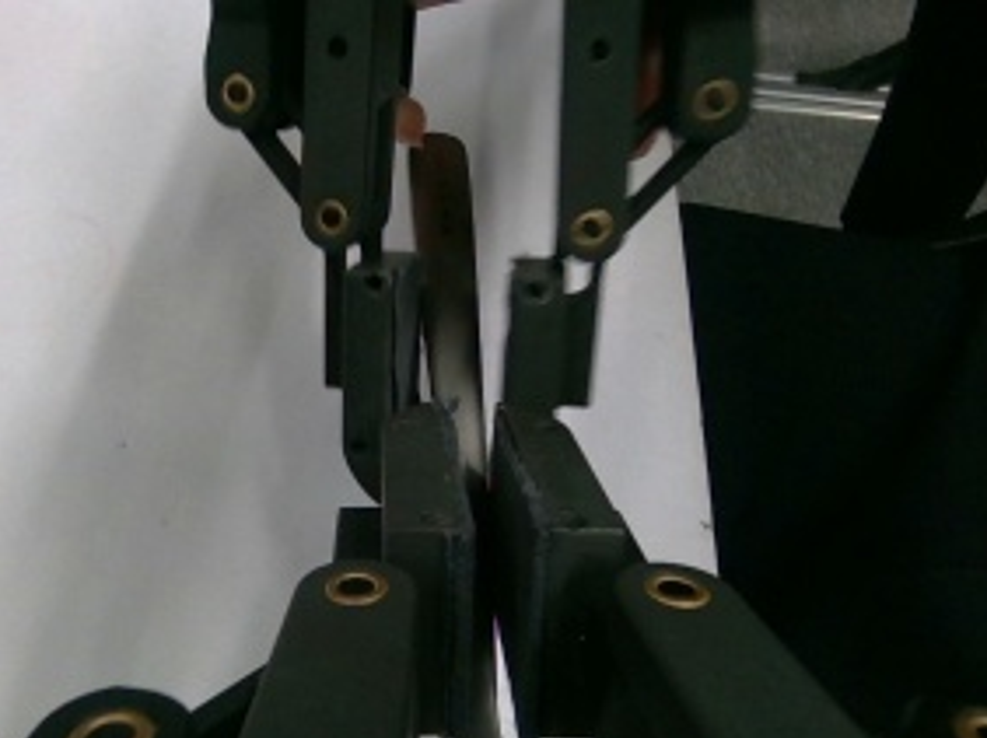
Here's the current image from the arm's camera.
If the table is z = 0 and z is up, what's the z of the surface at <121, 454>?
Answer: Around 0.0 centimetres.
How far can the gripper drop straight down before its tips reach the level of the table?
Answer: Around 5.0 centimetres.
